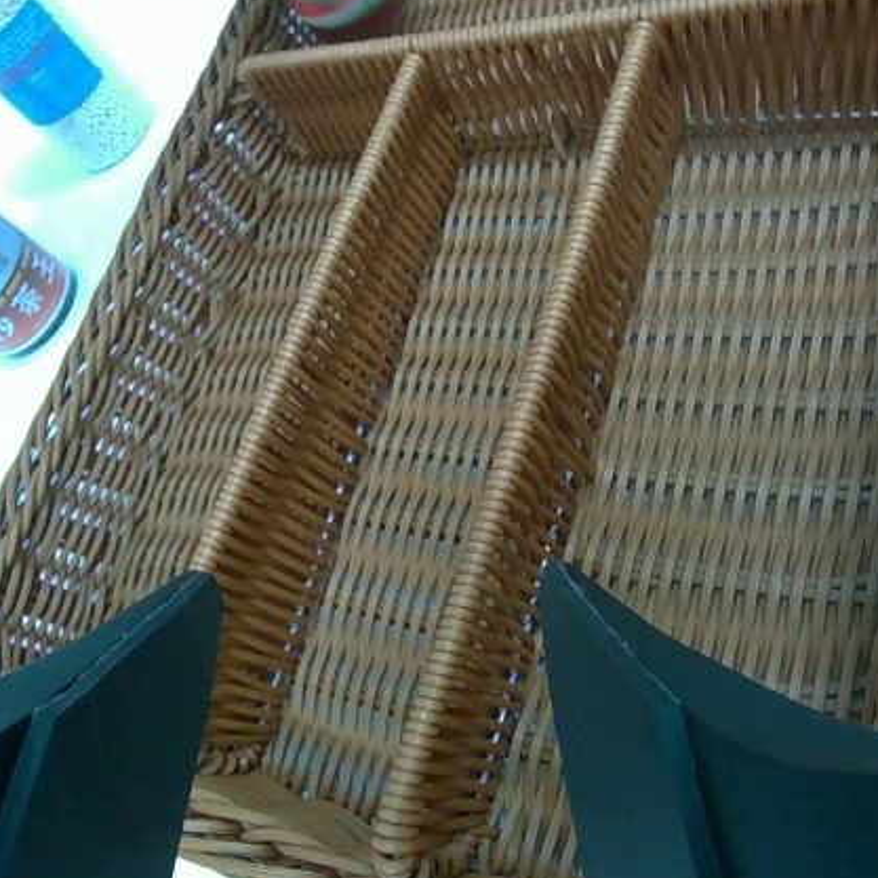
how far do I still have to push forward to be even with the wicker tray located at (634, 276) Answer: 13.8 cm
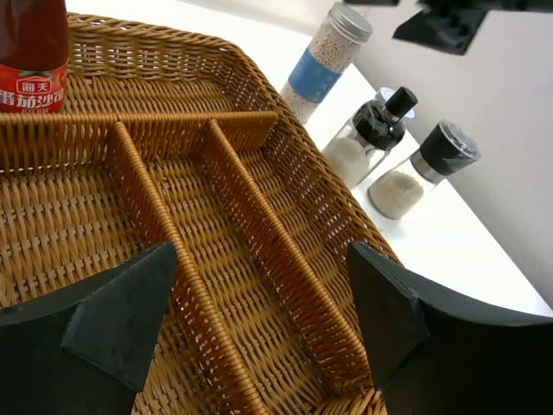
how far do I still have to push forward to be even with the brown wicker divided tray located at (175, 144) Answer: 16.1 cm
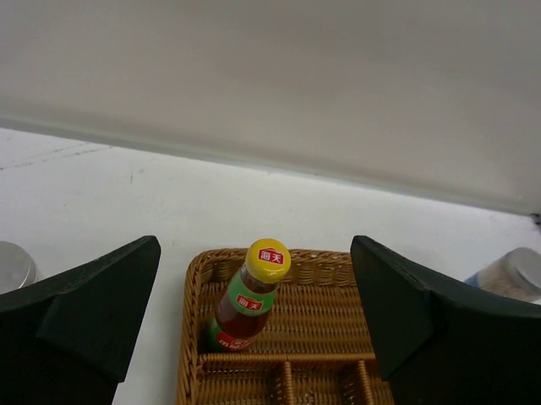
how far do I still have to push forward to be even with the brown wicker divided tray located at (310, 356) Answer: 1.4 cm
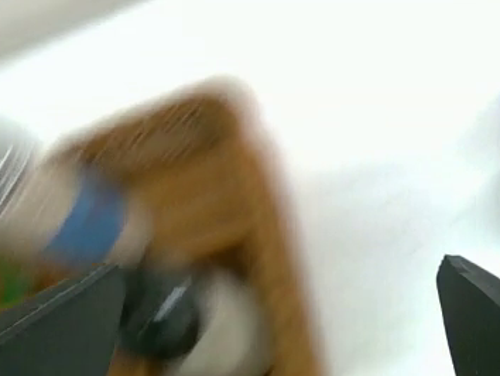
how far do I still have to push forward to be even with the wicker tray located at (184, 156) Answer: 23.1 cm
